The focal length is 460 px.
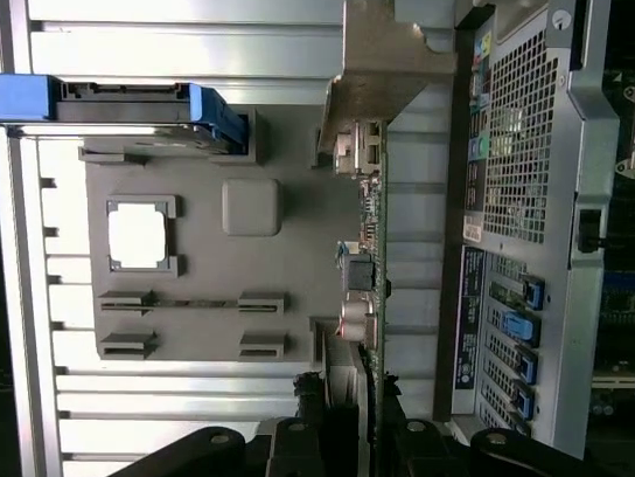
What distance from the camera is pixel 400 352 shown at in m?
0.388

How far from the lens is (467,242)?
0.352 meters

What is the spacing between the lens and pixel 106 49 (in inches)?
14.34

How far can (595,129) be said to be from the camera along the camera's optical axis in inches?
7.98

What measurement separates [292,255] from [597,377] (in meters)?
0.263

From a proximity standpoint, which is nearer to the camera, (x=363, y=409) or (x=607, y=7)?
(x=363, y=409)

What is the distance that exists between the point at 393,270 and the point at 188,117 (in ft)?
0.727

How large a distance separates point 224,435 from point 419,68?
88mm

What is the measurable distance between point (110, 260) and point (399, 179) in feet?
0.782

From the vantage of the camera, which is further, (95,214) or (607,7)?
(95,214)

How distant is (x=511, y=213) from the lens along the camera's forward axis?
0.904 ft

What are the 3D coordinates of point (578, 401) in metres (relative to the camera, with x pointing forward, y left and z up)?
(0.217, -0.126, -0.079)

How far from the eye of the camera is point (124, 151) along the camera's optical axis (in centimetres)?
32.6

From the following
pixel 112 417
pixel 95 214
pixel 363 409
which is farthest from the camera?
pixel 112 417

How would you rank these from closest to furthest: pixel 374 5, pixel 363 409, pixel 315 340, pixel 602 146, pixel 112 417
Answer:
pixel 374 5, pixel 363 409, pixel 602 146, pixel 315 340, pixel 112 417

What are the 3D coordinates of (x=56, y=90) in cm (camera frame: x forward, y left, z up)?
(21.6, 12.1, 6.9)

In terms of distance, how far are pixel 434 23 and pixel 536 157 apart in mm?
167

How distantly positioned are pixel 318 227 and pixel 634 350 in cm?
27.8

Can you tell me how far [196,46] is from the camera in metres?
0.363

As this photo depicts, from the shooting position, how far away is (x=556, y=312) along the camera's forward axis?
22.1cm

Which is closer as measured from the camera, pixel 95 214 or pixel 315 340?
pixel 315 340

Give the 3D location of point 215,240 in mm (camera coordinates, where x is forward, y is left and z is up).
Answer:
(373, 82, -2)

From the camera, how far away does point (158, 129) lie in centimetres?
22.2
